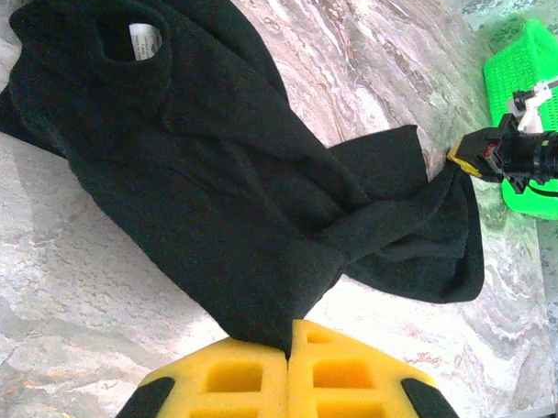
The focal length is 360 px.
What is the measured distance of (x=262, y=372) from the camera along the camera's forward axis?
6.8 centimetres

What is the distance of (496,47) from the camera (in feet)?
2.48

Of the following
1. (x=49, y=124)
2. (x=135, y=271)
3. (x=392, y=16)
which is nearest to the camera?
(x=49, y=124)

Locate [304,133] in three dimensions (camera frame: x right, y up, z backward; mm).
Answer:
(23, 69, -328)

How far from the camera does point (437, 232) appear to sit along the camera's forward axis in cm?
47.3

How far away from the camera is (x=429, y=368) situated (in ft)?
1.44

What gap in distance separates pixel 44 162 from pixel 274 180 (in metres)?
0.18

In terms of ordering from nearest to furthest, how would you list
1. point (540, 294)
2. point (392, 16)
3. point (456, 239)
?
point (456, 239) < point (392, 16) < point (540, 294)

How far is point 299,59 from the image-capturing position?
1.307 feet

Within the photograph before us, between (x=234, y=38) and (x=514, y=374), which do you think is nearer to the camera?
(x=234, y=38)

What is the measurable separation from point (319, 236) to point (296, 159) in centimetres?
7.4

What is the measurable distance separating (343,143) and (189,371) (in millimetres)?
373

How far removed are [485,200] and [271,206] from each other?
0.47 metres

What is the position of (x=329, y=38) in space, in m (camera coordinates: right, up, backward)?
(0.062, 0.210, -0.437)

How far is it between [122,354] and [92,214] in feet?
0.32

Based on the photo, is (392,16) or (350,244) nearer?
(350,244)

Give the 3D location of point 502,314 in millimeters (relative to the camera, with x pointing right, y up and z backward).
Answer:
(361, -172, -575)

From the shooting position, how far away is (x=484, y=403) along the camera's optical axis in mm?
498

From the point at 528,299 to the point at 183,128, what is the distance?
0.68 metres

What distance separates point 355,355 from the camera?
0.234 feet

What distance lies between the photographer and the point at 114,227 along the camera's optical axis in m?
0.26

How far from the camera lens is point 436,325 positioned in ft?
1.52

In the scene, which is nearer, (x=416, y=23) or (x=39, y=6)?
(x=39, y=6)
